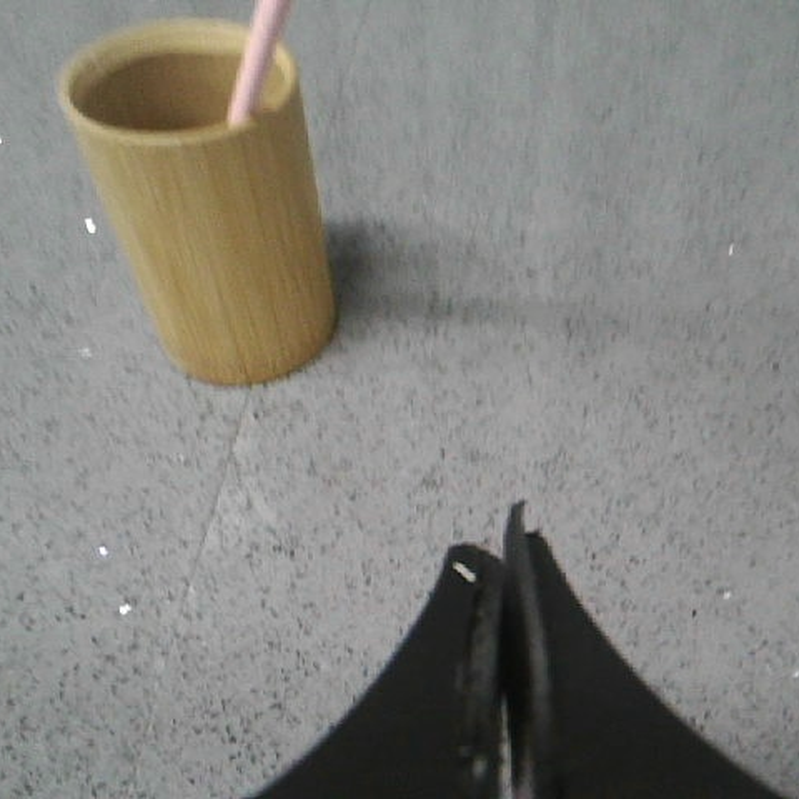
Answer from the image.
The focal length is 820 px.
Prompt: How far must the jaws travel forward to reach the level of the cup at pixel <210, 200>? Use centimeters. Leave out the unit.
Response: 19

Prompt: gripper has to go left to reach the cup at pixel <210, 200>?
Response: yes

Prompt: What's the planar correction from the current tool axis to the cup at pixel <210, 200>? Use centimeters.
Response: left: 10; up: 3

